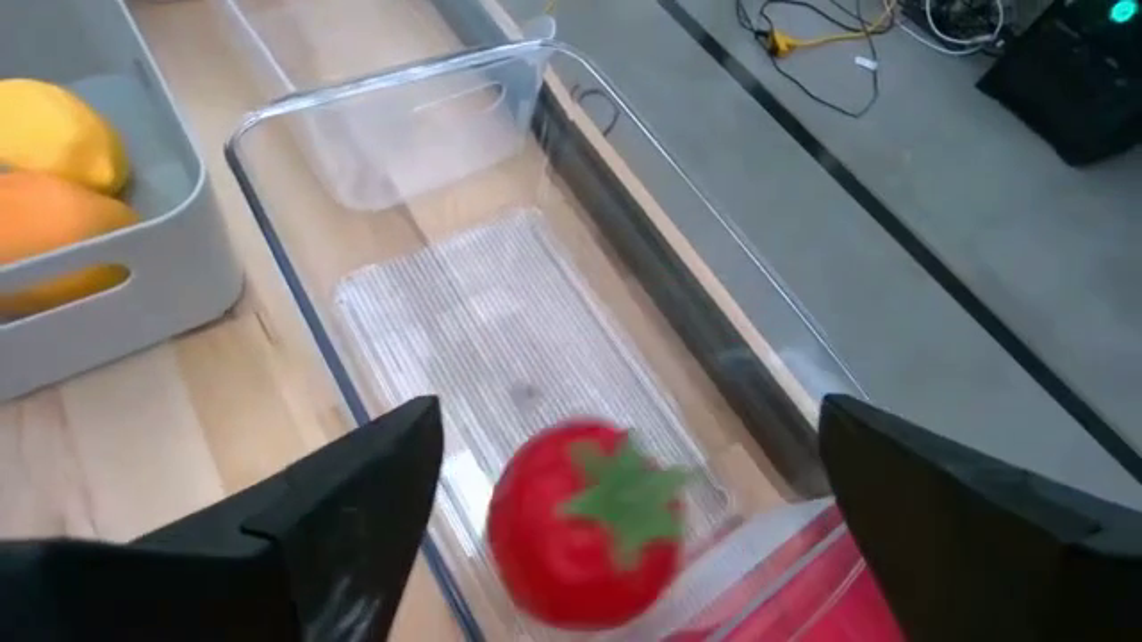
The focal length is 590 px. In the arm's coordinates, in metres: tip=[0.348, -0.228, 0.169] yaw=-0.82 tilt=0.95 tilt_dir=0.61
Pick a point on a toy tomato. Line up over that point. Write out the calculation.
Toy tomato: pixel (580, 523)
Going straight down, the gripper lands at: (547, 545)
Error right in the image: about 0.011 m
Error up in the image: about 0.006 m
Image right, in the arm's axes = (cos(yaw), sin(yaw)) = (cos(-0.82), sin(-0.82)) = (0.682, -0.731)
Image up, in the arm's axes = (-sin(yaw), cos(yaw)) = (0.731, 0.682)
Move = error right * image right + error up * image up = 0.011 * (0.682, -0.731) + 0.006 * (0.731, 0.682) = (0.012, -0.004) m
Target = tip + move = (0.348, -0.228) + (0.012, -0.004) = (0.360, -0.232) m
Length of the move = sqrt(0.012^2 + (-0.004)^2) = 0.013 m
Lined up to begin with (within 0.02 m)? 0.013 < 0.02, so yes
